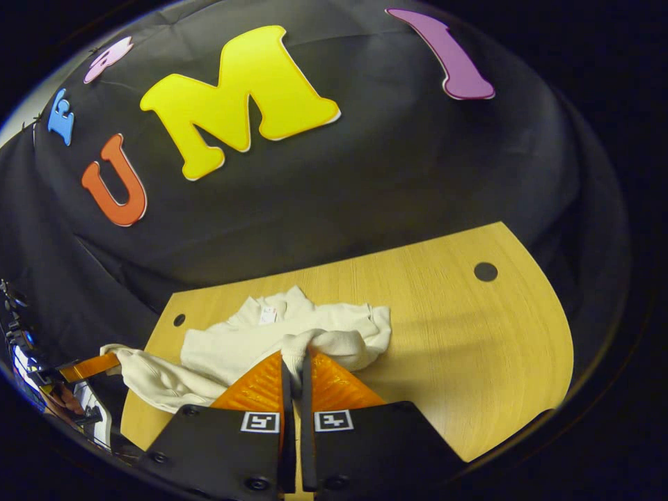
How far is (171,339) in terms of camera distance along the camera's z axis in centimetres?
50.7

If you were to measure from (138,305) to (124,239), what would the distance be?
0.441 m

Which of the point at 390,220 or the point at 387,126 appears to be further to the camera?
the point at 390,220

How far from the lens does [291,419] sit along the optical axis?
0.064 meters

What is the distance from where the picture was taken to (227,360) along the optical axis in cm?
39.7

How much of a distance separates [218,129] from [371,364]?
55.8 cm

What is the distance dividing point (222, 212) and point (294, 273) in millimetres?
260

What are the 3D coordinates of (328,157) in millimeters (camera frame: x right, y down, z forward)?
(-4, -194, 383)

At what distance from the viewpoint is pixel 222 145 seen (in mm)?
354

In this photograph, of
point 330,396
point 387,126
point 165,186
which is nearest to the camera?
point 330,396

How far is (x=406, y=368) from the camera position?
0.302 m

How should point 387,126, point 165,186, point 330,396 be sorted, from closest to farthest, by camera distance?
point 330,396 < point 387,126 < point 165,186

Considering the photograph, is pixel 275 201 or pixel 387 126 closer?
pixel 387 126

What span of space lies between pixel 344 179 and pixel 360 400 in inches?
16.01

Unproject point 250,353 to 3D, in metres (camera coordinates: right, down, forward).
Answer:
(-0.170, 0.249, 0.406)

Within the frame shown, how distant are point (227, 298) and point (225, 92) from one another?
602 mm

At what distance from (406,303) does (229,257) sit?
1.538 ft

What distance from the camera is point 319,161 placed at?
387mm

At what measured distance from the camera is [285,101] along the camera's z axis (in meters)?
0.302

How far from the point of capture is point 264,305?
0.516 meters

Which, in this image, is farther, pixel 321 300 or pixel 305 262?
pixel 305 262

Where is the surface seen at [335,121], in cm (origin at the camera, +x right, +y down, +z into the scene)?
(1.4, -25.4, 33.2)

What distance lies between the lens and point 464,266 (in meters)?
0.429
